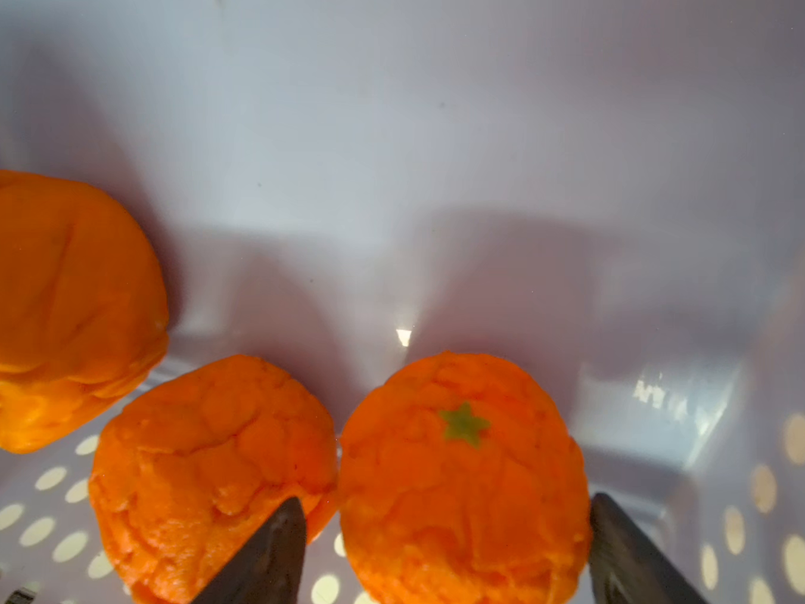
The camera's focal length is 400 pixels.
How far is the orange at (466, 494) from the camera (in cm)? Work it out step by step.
True size ≈ 5.2 cm
Opposite edges: (339, 503), (587, 487)
Size in the image = √((587 - 339)² + (503 - 487)²) = 249 px
Depth = focal length · true size / size in the image = 400 · 5.2 / 249 = 8.4 cm
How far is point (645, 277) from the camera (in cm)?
9.6
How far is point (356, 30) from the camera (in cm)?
9.0
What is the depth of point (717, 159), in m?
0.08
